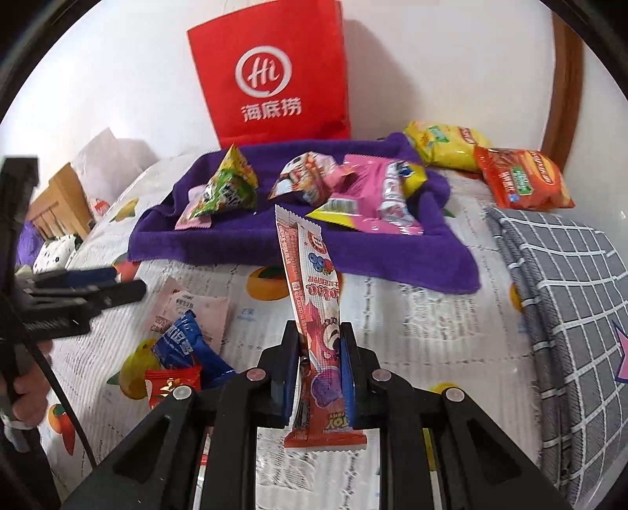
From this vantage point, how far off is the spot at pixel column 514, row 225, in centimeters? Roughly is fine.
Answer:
About 19 centimeters.
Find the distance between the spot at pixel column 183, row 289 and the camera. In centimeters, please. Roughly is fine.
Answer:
About 19 centimeters.
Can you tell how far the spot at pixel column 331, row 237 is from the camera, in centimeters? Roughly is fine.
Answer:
About 19 centimeters.
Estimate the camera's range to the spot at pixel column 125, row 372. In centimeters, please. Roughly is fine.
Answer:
About 16 centimeters.
